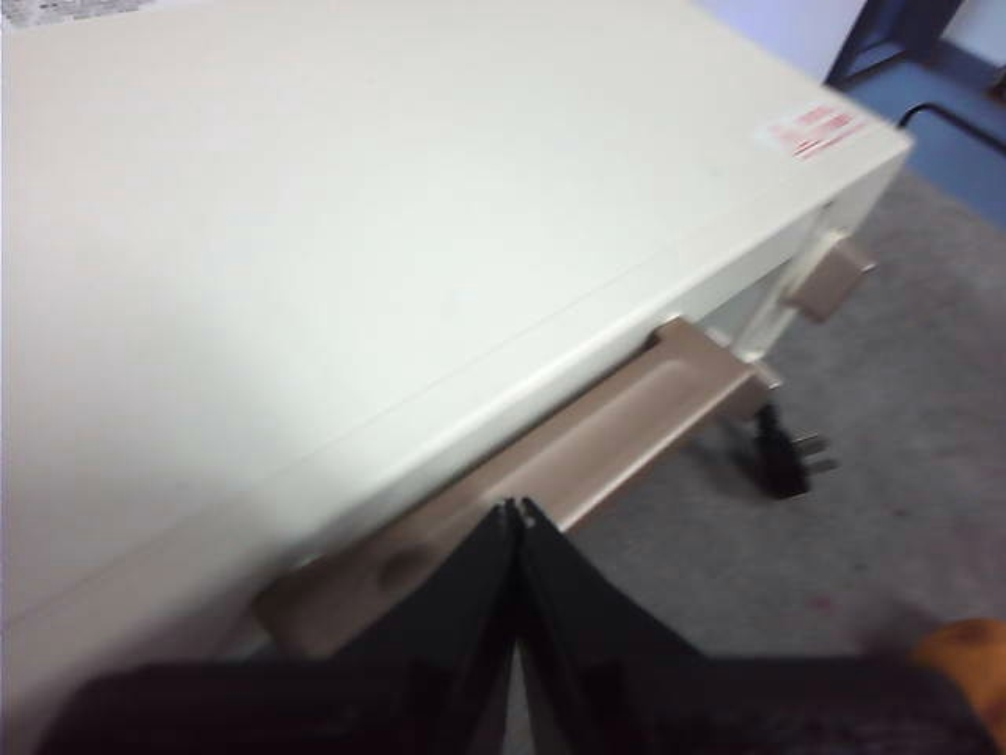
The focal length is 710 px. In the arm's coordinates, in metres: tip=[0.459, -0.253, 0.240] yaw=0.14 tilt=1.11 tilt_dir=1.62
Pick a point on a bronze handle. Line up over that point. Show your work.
Bronze handle: at (629, 427)
Spot straight below the gripper: (507, 588)
Offset right in the image ≈ 0.033 m
Offset up in the image ≈ 0.052 m
Image right, in the arm's axes = (cos(yaw), sin(yaw)) = (cos(0.14), sin(0.14)) = (0.990, 0.140)
Image up, in the arm's axes = (-sin(yaw), cos(yaw)) = (-0.140, 0.990)
Move = offset right · image right + offset up · image up = 0.033 · (0.990, 0.140) + 0.052 · (-0.140, 0.990) = (0.025, 0.056) m
Goal = tip + move = (0.459, -0.253) + (0.025, 0.056) = (0.484, -0.197) m
Distance to move = √(0.025² + 0.056²) = 0.061 m
Lined up before the move (within 0.02 m)? 0.061 ≥ 0.02, so no
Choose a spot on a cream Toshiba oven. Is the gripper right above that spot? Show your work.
Cream Toshiba oven: at (316, 236)
Spot straight below the gripper: (507, 588)
Offset right in the image ≈ -0.050 m
Offset up in the image ≈ 0.087 m
Image right, in the arm's axes = (cos(yaw), sin(yaw)) = (cos(0.14), sin(0.14)) = (0.990, 0.140)
Image up, in the arm's axes = (-sin(yaw), cos(yaw)) = (-0.140, 0.990)
Move = offset right · image right + offset up · image up = -0.050 · (0.990, 0.140) + 0.087 · (-0.140, 0.990) = (-0.062, 0.079) m
Goal = tip + move = (0.459, -0.253) + (-0.062, 0.079) = (0.397, -0.174) m
Distance to move = √((-0.062)² + 0.079²) = 0.100 m
Lined up (within 0.02 m)? 0.100 ≥ 0.02, so no
